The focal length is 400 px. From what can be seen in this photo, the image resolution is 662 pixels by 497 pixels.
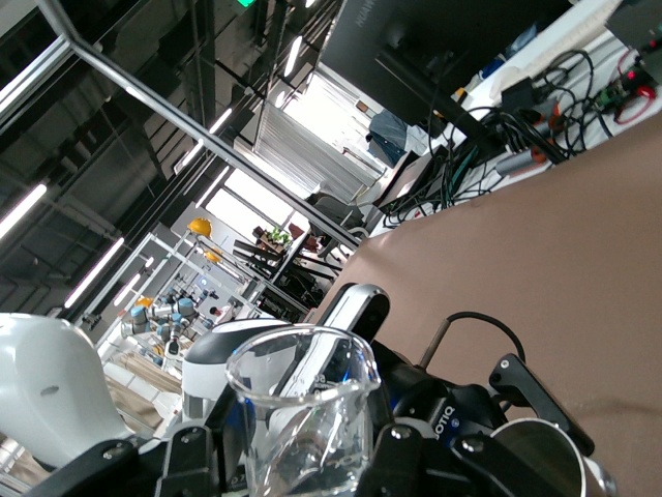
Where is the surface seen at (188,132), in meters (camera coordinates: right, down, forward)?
(-0.481, -0.392, 1.323)

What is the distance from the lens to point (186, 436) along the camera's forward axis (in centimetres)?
11.4

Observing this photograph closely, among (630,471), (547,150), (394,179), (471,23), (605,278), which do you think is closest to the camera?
(630,471)

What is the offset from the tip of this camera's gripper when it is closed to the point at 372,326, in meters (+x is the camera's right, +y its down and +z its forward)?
(0.043, 0.003, 0.164)

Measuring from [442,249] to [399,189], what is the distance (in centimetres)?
48.9

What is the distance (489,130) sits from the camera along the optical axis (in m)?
0.859

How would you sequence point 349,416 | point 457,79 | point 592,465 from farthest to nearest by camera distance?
point 457,79, point 592,465, point 349,416

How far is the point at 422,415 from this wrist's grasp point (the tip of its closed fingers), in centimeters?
17.4

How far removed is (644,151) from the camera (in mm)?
437

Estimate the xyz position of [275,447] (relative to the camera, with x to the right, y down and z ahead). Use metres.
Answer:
(-0.019, 0.064, 0.130)

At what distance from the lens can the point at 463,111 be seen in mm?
849

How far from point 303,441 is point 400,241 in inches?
36.18

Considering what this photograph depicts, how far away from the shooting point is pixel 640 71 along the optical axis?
530mm

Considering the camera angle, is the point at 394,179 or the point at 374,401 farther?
the point at 394,179

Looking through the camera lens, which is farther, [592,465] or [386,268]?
[386,268]

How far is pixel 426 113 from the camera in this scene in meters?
1.039

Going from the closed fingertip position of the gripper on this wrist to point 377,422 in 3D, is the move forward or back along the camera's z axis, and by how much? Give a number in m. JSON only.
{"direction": "back", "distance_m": 0.039}

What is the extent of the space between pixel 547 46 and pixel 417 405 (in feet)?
3.643

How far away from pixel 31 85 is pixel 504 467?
62.07 inches

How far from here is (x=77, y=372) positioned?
39.4cm

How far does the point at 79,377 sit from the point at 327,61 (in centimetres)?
94.3

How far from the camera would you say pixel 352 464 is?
133 millimetres

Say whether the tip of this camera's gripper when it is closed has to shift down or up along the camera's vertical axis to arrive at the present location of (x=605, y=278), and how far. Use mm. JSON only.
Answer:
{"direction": "up", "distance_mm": 33}

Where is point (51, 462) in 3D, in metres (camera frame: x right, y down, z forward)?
(-0.259, 0.195, 0.364)

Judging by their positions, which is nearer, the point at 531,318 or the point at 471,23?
the point at 531,318

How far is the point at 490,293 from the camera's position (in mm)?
530

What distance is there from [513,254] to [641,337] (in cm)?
23.9
